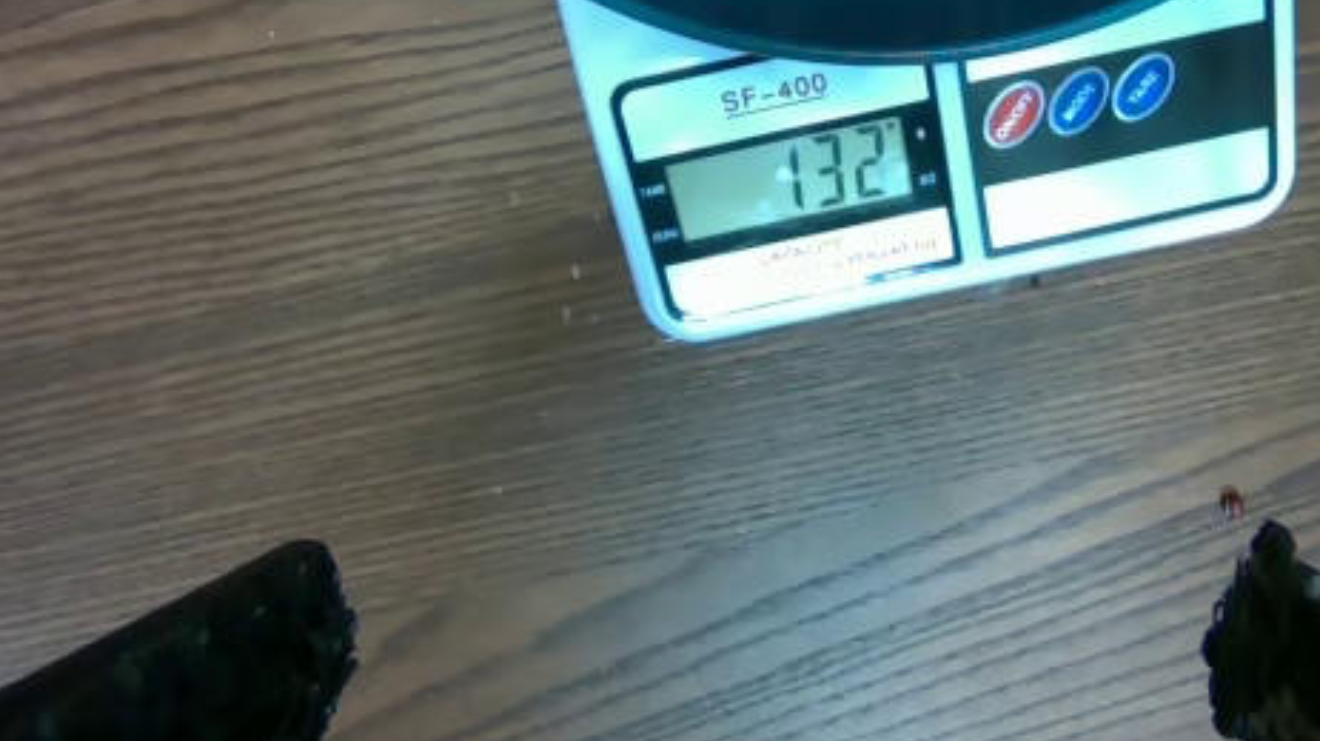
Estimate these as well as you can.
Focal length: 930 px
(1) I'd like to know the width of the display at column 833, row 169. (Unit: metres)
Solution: approximately 0.017 metres
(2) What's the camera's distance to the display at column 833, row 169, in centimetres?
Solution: approximately 20.5 centimetres
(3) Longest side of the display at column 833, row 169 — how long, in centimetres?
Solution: approximately 5.2 centimetres
